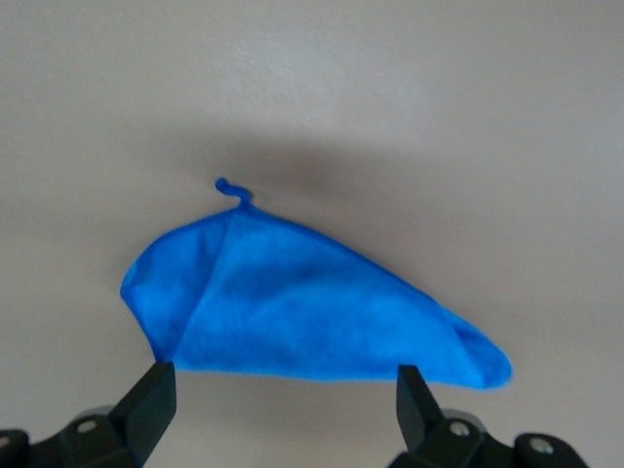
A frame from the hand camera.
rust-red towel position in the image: not visible
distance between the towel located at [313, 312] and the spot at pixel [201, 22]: 23.7 cm
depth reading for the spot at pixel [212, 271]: 31.2 cm
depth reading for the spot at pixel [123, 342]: 33.8 cm
